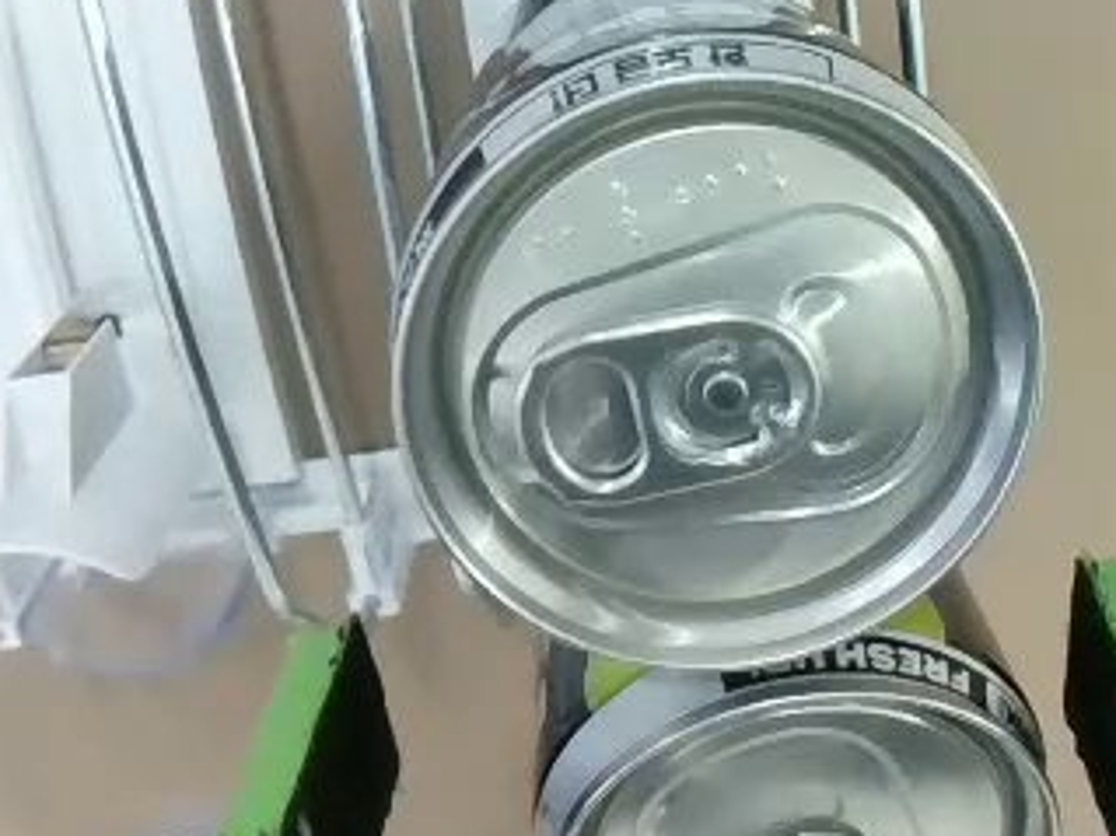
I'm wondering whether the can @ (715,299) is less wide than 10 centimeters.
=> Yes.
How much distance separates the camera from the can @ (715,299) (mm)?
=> Roughly 102 millimeters.
